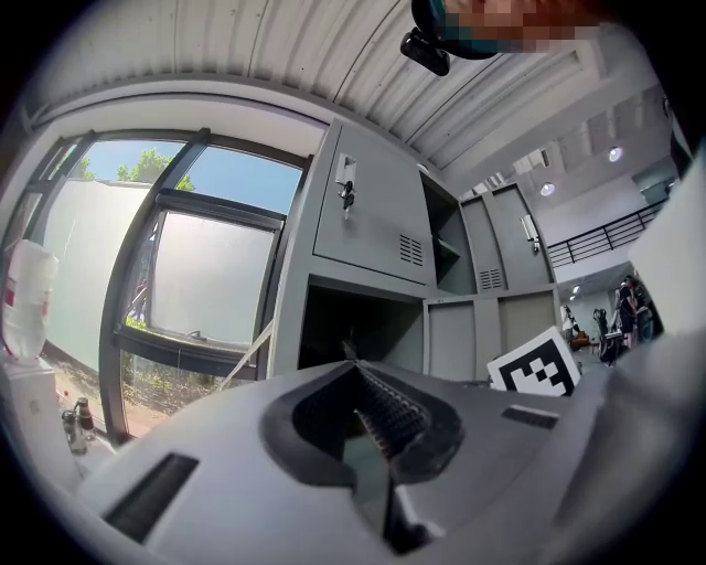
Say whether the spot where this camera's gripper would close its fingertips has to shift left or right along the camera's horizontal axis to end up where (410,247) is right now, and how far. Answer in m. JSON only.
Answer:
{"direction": "right", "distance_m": 0.114}

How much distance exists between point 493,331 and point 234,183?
142.7 centimetres

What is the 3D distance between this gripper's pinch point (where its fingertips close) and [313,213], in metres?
0.23

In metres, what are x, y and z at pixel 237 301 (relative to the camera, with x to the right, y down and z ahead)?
(-0.639, 0.110, 0.805)

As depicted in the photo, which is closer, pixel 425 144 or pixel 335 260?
pixel 335 260

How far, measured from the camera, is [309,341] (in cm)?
51.4

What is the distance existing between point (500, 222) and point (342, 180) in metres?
0.54

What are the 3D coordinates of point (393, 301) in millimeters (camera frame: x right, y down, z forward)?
(105, 53, 435)

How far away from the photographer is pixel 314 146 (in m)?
1.03

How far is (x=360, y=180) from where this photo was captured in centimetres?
32.0

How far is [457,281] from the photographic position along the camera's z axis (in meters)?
0.56

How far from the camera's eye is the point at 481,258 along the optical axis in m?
0.48

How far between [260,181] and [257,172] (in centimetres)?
9.3

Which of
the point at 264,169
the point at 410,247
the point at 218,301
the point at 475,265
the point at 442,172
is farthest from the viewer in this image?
the point at 442,172

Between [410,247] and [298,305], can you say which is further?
[410,247]

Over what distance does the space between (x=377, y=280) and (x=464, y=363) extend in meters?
0.22

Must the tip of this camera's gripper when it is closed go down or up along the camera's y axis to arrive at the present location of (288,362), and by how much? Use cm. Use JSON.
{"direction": "down", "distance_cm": 4.4}

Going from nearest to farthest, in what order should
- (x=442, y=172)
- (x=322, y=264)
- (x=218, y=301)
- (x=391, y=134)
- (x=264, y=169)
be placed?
(x=322, y=264)
(x=218, y=301)
(x=264, y=169)
(x=391, y=134)
(x=442, y=172)

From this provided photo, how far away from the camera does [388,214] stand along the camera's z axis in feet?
1.10

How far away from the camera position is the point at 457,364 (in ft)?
0.83

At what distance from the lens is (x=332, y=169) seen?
293 mm

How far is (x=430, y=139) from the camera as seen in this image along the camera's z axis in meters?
1.14

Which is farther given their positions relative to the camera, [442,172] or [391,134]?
[442,172]

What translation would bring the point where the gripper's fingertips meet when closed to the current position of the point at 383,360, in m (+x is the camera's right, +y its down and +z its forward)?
(0.072, 0.159, 0.312)

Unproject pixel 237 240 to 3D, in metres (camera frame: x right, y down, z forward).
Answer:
(-0.676, -0.245, 0.840)

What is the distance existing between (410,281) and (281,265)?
738mm

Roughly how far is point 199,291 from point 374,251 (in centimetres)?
99.6
